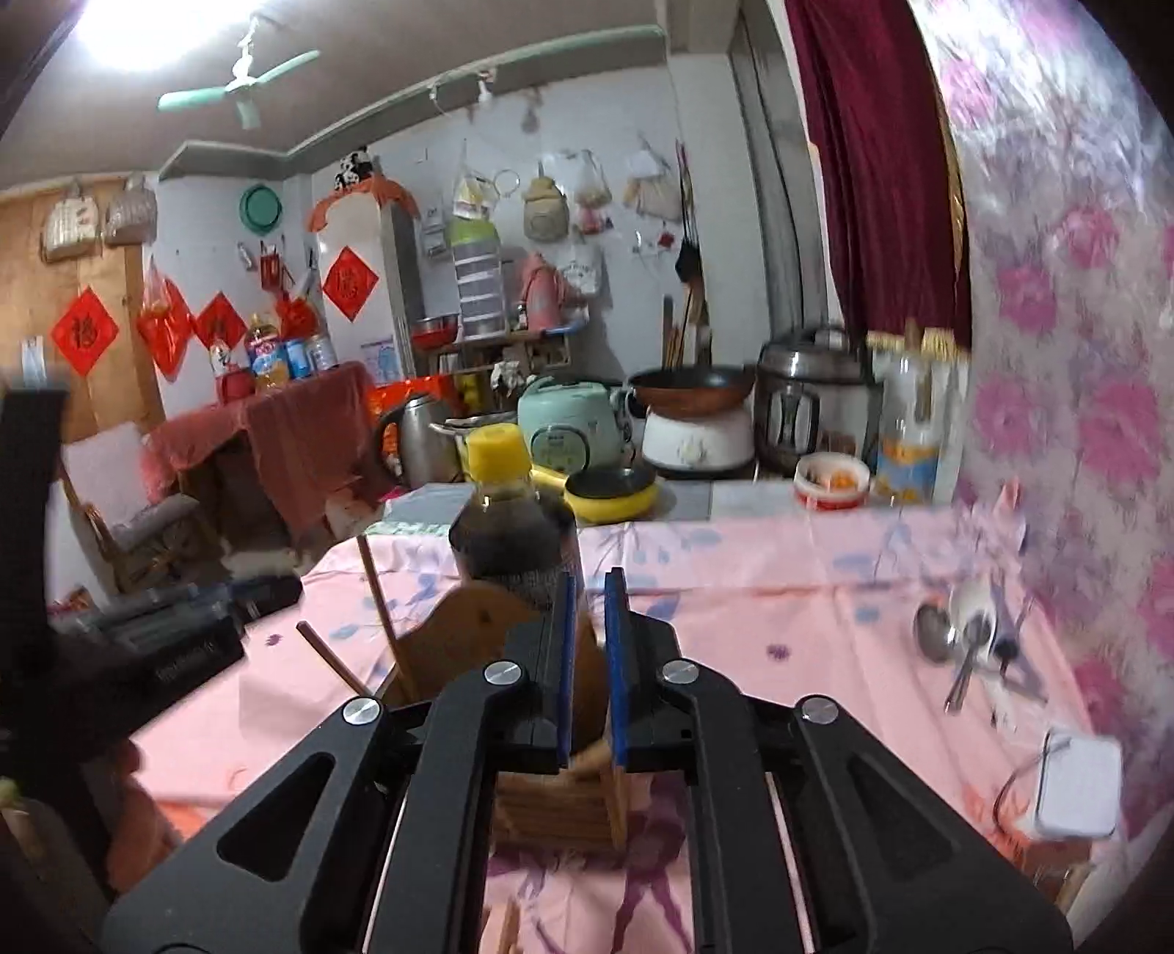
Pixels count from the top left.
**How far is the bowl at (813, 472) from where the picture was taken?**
24.8 inches

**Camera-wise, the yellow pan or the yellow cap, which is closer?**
the yellow cap

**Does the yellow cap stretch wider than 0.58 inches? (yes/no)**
yes

